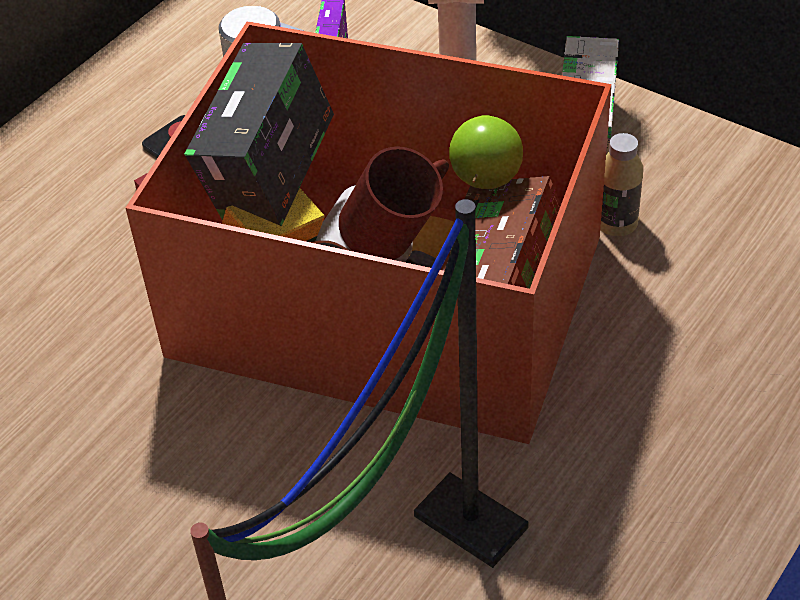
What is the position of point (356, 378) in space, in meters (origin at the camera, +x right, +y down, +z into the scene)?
(-0.044, 0.079, 1.470)

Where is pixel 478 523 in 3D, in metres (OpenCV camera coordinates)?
(0.074, 0.210, 1.378)

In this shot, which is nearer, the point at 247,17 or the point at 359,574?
the point at 359,574

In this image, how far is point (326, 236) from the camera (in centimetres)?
150.0

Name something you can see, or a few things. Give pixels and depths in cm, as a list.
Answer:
- mug (399, 192): 151.1 cm

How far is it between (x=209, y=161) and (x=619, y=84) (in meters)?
0.64

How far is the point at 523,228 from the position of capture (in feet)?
4.71

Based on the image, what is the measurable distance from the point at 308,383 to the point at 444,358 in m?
0.17

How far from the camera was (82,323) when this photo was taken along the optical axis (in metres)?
1.59

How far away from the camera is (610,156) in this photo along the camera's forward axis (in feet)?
5.19

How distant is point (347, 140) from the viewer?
165.5 cm

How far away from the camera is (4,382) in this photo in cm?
154.1

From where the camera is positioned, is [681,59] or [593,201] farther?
[681,59]

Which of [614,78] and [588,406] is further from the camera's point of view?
[614,78]

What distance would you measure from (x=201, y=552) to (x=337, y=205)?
2.032 feet

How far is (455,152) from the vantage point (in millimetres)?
1469

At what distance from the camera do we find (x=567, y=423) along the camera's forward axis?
1471 mm

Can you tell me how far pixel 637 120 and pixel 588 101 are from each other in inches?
11.42
